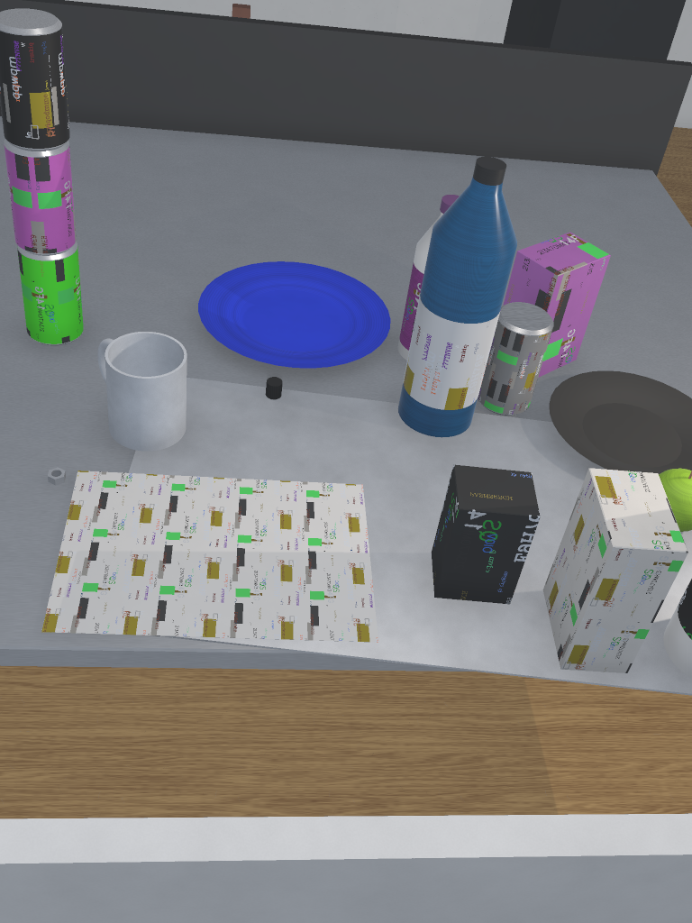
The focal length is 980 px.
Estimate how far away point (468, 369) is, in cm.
106.1
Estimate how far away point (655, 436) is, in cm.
116.2
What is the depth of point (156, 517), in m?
0.971
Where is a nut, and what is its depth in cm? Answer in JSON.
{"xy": [54, 473], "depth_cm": 99.9}
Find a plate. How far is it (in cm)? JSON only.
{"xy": [294, 315], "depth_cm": 127.2}
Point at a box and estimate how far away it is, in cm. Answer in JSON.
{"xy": [612, 570], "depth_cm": 80.0}
